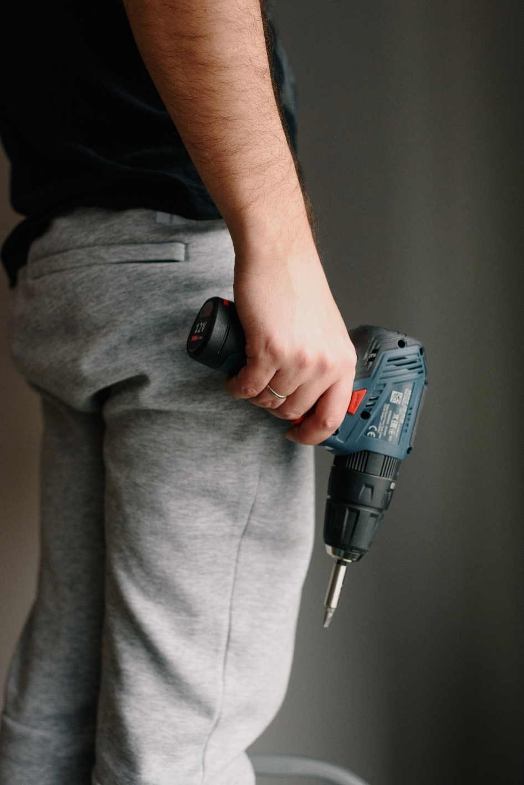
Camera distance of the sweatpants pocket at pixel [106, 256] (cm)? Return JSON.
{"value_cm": 66.6}

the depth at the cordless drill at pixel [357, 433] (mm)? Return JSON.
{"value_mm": 680}

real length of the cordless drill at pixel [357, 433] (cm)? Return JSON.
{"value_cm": 21.6}

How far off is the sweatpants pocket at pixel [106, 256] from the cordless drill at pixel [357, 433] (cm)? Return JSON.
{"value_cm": 23.9}

